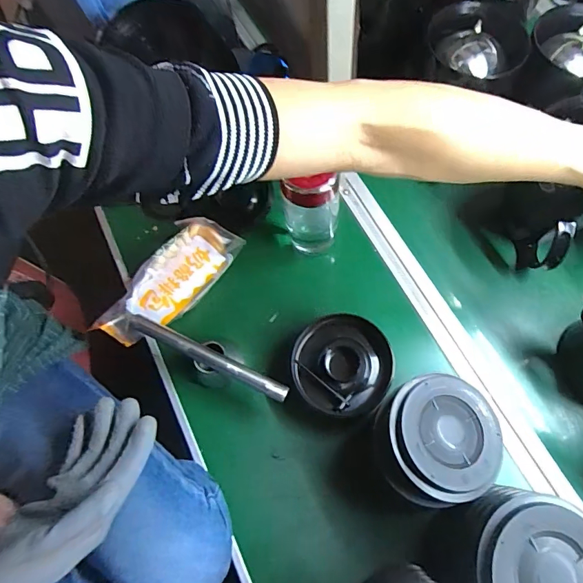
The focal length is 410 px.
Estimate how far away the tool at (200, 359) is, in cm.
47.0
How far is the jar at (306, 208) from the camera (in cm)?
51.1
